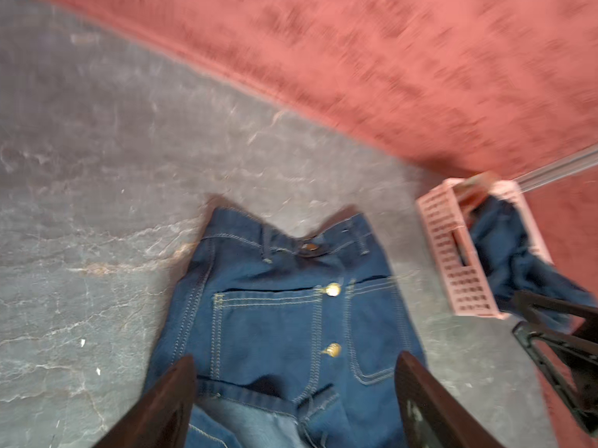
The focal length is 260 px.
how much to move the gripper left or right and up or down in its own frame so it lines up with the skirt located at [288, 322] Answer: 0.2 in left, 6.3 in down
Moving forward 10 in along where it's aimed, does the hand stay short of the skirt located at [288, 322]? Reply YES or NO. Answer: NO
